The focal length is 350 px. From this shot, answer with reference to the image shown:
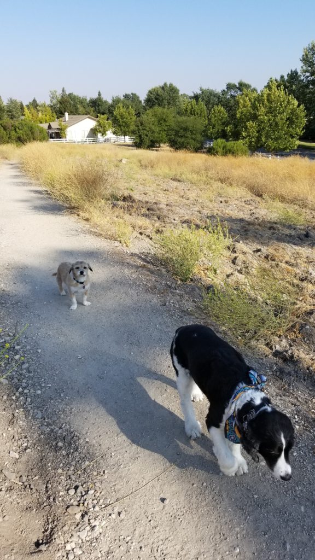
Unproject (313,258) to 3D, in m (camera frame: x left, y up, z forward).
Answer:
(-3.57, 0.49, 7.96)

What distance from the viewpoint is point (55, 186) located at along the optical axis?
11.7 metres

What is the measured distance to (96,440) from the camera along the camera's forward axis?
2.94 metres

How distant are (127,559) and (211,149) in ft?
95.2

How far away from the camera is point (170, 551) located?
2176 mm

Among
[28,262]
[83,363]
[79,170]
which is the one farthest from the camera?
[79,170]

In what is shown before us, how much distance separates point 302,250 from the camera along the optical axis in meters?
8.51

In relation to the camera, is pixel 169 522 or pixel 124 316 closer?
pixel 169 522

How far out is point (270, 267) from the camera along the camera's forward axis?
671 centimetres

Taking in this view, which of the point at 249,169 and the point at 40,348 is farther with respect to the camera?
the point at 249,169

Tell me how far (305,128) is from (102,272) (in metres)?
51.7

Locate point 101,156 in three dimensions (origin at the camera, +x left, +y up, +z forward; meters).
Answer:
(4.21, 9.34, 26.38)

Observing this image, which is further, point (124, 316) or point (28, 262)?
point (28, 262)

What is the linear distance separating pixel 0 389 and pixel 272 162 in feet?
63.0

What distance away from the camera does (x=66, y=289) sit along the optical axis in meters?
5.21

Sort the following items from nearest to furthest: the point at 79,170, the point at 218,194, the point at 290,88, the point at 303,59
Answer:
the point at 79,170 < the point at 218,194 < the point at 303,59 < the point at 290,88

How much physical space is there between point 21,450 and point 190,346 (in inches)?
62.6

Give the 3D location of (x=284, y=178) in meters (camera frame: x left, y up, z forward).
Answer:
(-5.71, 4.60, 15.71)

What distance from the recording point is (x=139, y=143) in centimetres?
4319

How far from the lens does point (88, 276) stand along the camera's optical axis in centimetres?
496

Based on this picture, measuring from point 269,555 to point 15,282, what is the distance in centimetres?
486

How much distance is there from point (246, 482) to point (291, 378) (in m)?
1.52

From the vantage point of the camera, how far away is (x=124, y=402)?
11.0 ft
